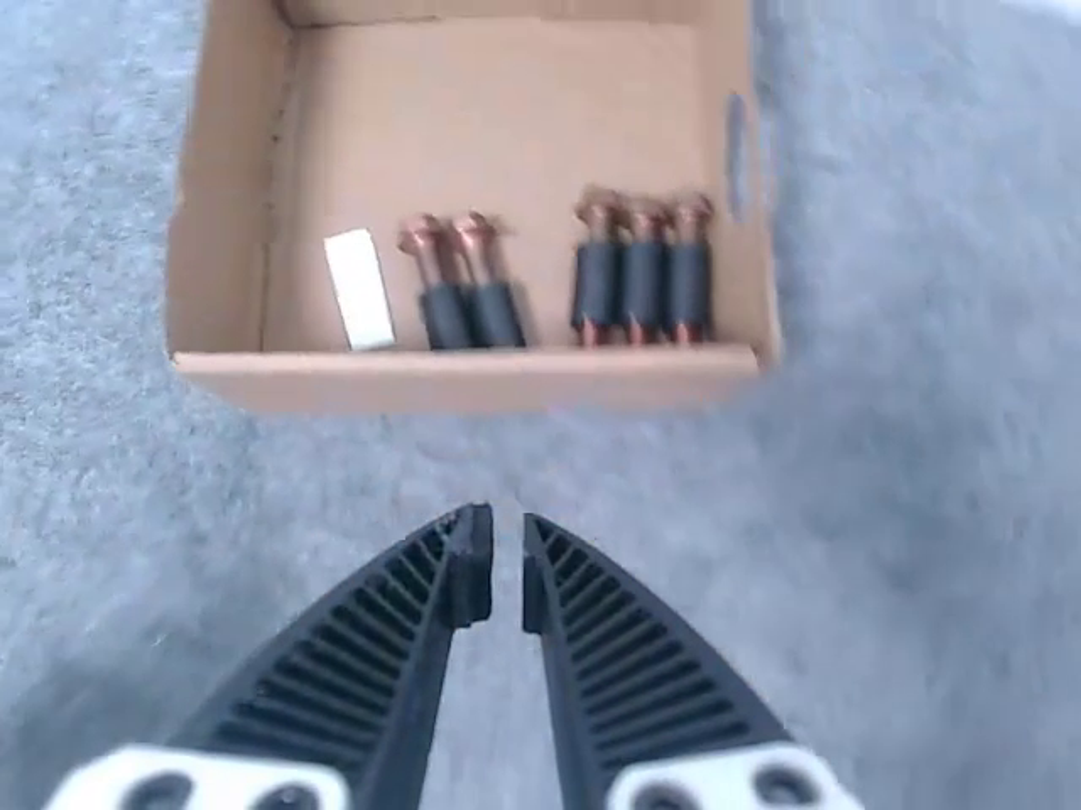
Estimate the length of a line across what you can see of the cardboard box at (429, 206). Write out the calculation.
Real size ~ 19.7 cm
Opposite edges: (176, 206), (764, 206)
Size in pixels = 764 - 176 = 588 px
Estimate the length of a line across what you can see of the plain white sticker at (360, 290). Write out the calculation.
Real size ~ 2.0 cm
Opposite edges: (336, 296), (383, 285)
Size in pixels = sqrt((383 - 336)**2 + (296 - 285)**2) = 48 px
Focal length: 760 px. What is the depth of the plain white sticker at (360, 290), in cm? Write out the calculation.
Depth = focal length * real size / size in pixels = 760 * 2.0 / 48 = 31.7 cm
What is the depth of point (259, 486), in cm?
29.7
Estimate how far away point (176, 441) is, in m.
0.30
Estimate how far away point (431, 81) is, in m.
0.34
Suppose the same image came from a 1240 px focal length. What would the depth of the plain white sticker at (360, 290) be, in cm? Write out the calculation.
Depth = focal length * real size / size in pixels = 1240 * 2.0 / 48 = 51.7 cm
